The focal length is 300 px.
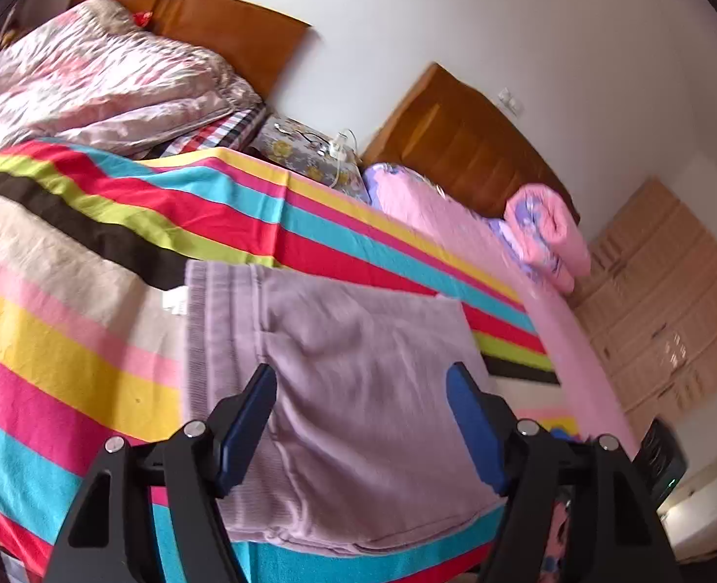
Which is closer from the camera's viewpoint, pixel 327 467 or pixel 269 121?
pixel 327 467

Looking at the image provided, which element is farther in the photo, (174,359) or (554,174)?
(554,174)

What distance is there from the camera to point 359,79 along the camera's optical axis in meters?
1.259

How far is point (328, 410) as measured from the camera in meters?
0.202

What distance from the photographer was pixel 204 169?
364 millimetres

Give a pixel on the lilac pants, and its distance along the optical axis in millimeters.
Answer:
(354, 362), 245 millimeters

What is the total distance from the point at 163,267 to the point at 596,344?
3060 millimetres

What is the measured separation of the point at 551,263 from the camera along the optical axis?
147.7 cm

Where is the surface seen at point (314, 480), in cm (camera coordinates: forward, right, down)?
(16.4, -2.9, 12.0)

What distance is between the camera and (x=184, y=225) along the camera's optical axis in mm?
293

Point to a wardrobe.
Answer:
(666, 313)

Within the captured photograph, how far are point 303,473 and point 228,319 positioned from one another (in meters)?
0.118

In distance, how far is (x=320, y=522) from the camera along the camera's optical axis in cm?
14.3

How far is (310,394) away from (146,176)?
1.142 ft

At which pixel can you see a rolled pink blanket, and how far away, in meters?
(549, 235), 1.393 meters

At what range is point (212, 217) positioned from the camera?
0.326 m

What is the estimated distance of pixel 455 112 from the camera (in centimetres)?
131.4

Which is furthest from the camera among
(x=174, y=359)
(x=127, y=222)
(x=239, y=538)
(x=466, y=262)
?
(x=466, y=262)

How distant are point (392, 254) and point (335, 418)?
13.99 inches

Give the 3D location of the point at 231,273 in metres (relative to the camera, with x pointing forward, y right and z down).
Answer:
(0.225, -0.101, -0.015)

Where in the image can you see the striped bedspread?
(70, 343)
